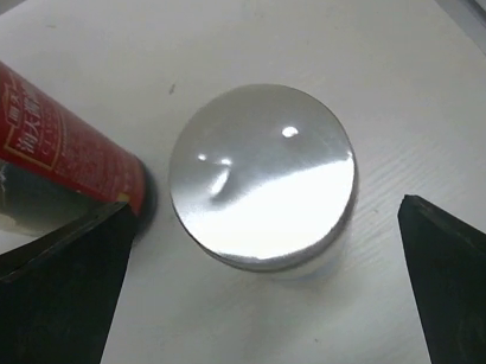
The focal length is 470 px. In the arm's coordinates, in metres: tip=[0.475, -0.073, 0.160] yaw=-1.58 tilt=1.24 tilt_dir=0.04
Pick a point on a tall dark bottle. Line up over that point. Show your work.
Tall dark bottle: pixel (12, 157)
Where the gripper would land: (264, 209)
Gap right in the picture ≈ -0.092 m
Gap up in the picture ≈ 0.022 m
Picture right, in the arm's axes = (cos(yaw), sin(yaw)) = (cos(-1.58), sin(-1.58)) = (-0.009, -1.000)
Picture up, in the arm's axes = (-sin(yaw), cos(yaw)) = (1.000, -0.009)
Move = gap right × picture right + gap up × picture up = -0.092 × (-0.009, -1.000) + 0.022 × (1.000, -0.009) = (0.023, 0.092) m
Goal = tip + move = (0.475, -0.073) + (0.023, 0.092) = (0.498, 0.019) m
Distance to move = √(0.023² + 0.092²) = 0.095 m
Lined up to begin with (within 0.02 m)? 0.095 ≥ 0.02, so no
